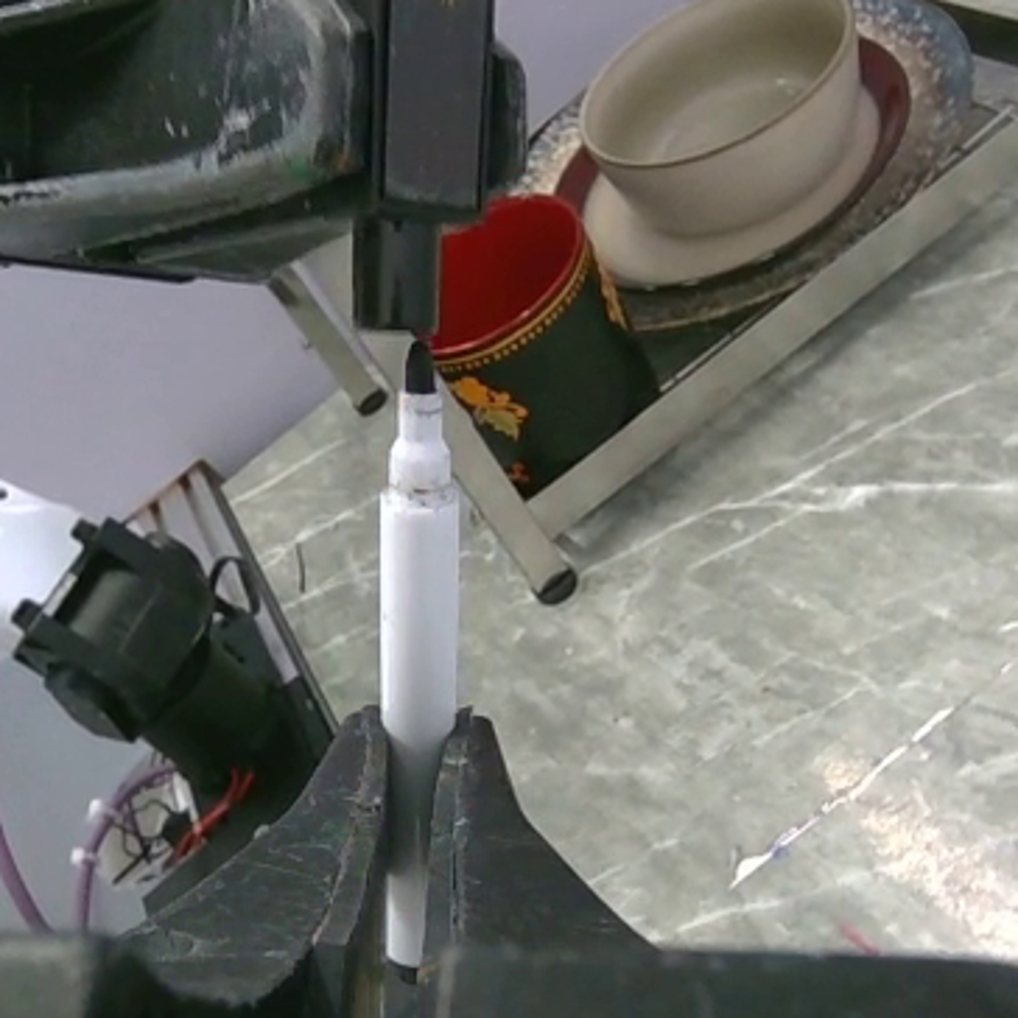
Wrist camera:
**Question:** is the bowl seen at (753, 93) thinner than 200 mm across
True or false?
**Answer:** True.

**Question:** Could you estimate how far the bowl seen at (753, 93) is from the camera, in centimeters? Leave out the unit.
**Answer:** 61.2

